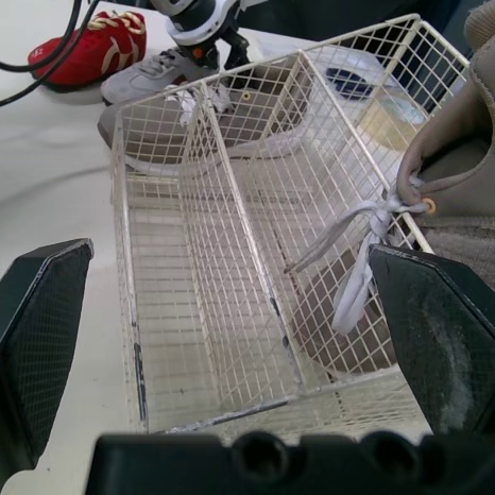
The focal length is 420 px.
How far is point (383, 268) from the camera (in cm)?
9.5
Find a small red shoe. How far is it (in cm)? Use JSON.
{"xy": [111, 46], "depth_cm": 49.3}
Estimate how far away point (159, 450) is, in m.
0.043
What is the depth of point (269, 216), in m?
0.422
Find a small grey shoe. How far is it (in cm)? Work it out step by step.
Position in the image: (148, 75)
Edges: (101, 91), (191, 61)
Size in the image = √((191 - 101)² + (91 - 61)²) = 95 px
Real size ≈ 10.7 cm
Distance from the camera = focal length × real size / size in the image = 420 × 10.7 / 95 = 47.3 cm
